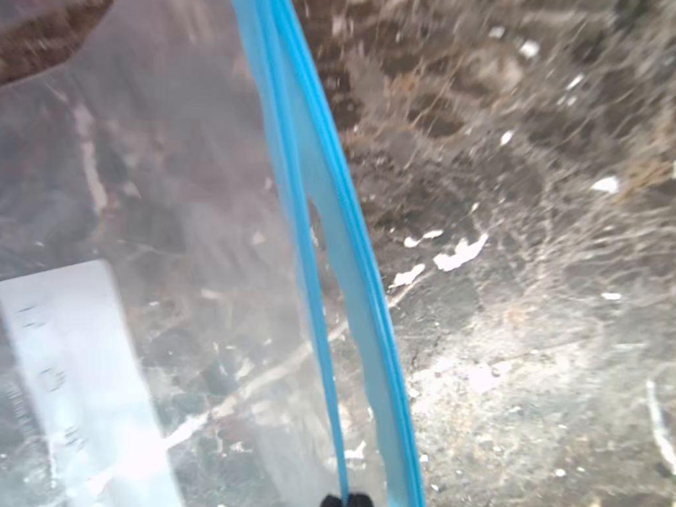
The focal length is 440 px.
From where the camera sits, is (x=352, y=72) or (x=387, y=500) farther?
(x=387, y=500)

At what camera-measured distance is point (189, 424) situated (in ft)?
0.615

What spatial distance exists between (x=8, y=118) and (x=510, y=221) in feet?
0.641

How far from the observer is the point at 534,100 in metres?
0.160

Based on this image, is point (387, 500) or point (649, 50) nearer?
point (649, 50)

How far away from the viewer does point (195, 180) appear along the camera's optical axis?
172 mm

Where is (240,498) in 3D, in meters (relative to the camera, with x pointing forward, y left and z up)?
(0.192, 0.043, -0.102)

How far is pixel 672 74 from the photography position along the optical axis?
155 mm

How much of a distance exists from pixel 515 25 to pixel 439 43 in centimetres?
2.7

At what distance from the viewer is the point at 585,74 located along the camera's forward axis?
15.7 cm

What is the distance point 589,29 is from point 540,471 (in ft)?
0.530

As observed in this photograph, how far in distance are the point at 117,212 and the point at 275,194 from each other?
0.207 feet

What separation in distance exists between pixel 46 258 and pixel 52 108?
0.181 ft

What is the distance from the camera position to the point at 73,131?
172 mm

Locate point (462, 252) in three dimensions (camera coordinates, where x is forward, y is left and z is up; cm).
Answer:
(16.9, -4.8, 0.0)

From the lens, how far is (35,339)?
0.611 feet

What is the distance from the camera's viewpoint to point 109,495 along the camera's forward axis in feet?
0.642

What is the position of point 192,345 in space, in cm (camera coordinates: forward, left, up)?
(18.2, 6.0, -3.6)

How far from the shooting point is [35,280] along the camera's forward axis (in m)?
0.182

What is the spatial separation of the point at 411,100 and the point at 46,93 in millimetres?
137

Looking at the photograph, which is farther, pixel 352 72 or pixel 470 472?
pixel 470 472
